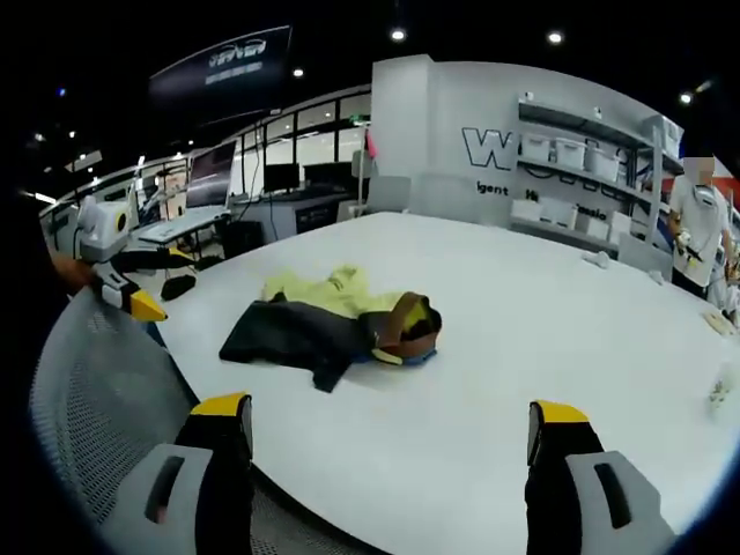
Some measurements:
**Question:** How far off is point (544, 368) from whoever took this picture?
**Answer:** 0.25 metres

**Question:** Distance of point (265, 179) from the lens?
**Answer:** 2.54 metres

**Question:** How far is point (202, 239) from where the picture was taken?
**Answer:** 3.40 metres

